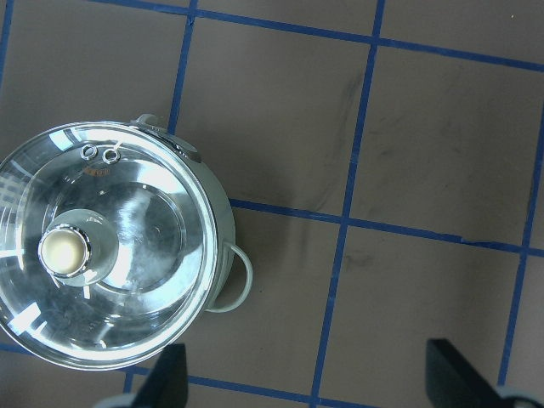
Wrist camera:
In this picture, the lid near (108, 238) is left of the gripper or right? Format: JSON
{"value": "left"}

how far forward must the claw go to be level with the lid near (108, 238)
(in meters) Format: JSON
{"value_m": 0.19}

